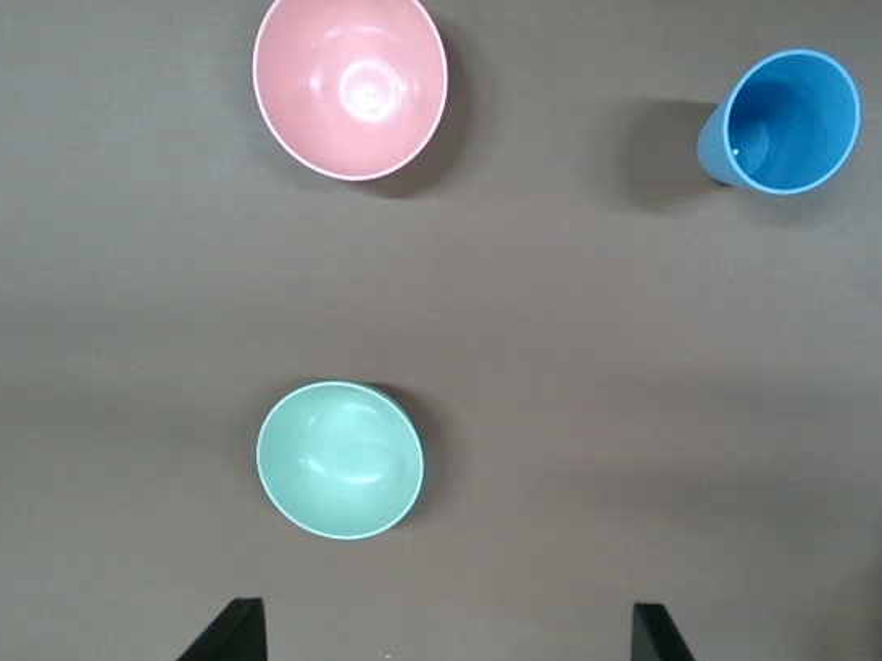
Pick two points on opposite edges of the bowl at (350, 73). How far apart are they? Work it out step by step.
True size ≈ 13.5 cm
Edge pixels: (255, 90), (447, 90)
Size in pixels = 447 − 255 = 192 px
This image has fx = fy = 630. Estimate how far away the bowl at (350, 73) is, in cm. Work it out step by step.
Distance from the camera = focal length × true size / size in pixels = 630 × 13.5 / 192 = 44.3 cm
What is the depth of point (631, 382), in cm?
52.8
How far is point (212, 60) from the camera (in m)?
0.477
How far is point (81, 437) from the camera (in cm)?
55.7
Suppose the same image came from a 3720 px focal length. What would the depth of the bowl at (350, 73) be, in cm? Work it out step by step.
Distance from the camera = focal length × true size / size in pixels = 3720 × 13.5 / 192 = 261.6 cm
